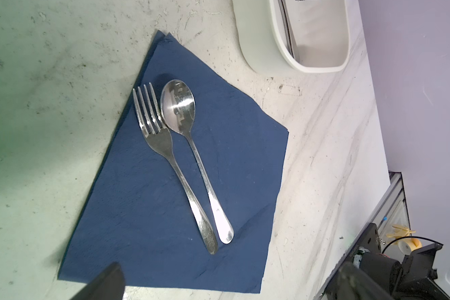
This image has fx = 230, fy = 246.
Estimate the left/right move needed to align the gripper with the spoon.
4.7cm to the left.
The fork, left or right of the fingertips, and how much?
6.7cm to the left.
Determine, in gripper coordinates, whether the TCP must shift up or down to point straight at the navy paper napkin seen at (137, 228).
Down.
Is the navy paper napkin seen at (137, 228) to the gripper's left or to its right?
Left.
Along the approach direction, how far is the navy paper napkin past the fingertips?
8.2cm.
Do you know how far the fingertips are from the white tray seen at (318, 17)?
34.1cm.
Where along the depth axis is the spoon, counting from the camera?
20.2cm.
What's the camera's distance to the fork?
20.2cm.
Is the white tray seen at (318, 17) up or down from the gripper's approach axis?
Up.
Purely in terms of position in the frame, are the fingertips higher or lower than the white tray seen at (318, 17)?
Lower.
